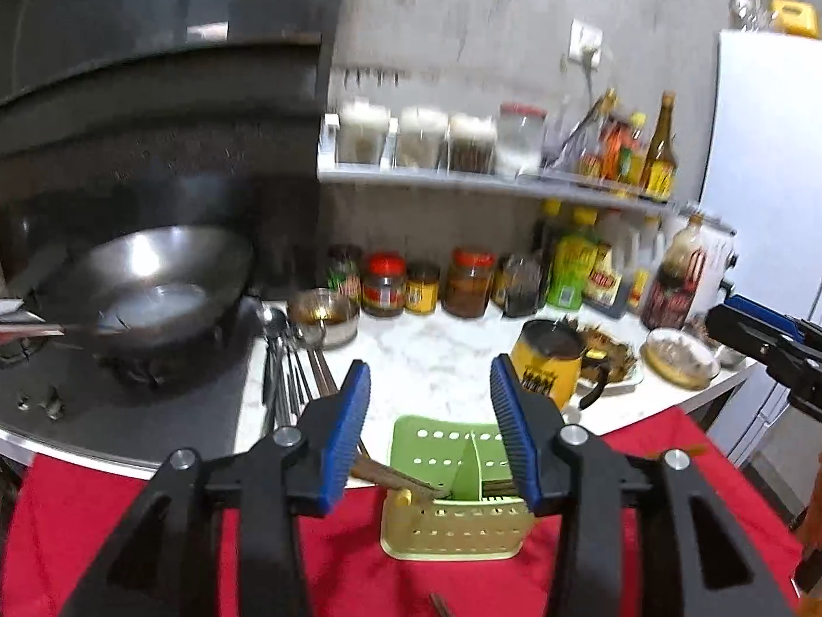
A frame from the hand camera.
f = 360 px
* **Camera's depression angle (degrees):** 28
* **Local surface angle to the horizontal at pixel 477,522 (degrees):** 88
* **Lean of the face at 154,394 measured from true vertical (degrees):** 90
